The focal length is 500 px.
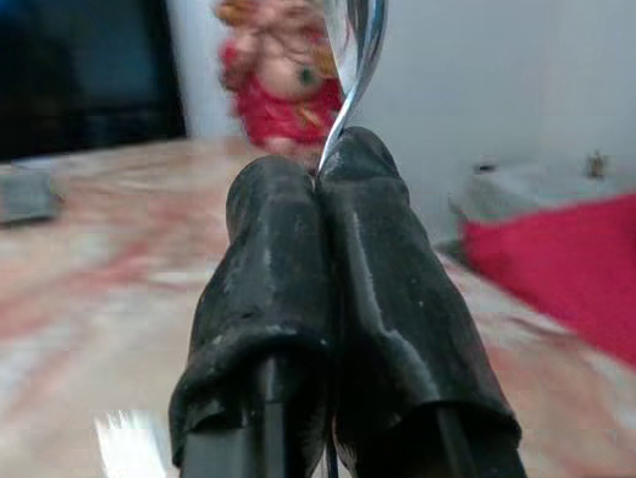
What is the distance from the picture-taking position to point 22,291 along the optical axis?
37.3 centimetres

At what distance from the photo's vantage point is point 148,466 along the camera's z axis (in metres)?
0.220

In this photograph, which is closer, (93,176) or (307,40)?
(93,176)

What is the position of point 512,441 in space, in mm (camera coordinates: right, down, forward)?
(29, 30, 73)

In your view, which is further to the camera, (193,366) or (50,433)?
(50,433)

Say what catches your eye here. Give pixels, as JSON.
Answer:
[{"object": "spoon", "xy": [355, 7]}]

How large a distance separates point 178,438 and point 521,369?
0.864 feet

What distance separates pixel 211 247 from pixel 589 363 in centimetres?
30.6

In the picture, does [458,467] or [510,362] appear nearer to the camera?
[458,467]

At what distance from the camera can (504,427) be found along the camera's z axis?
0.073 m

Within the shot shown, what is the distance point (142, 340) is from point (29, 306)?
107mm

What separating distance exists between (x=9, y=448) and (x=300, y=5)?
1.114 metres

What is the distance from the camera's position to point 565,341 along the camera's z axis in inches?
12.36

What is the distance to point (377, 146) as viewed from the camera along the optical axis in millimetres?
95

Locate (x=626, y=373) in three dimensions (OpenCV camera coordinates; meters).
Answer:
(0.176, 0.077, 0.284)

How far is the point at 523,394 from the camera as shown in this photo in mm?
271

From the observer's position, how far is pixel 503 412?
0.072 meters

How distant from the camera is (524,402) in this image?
26.5 centimetres
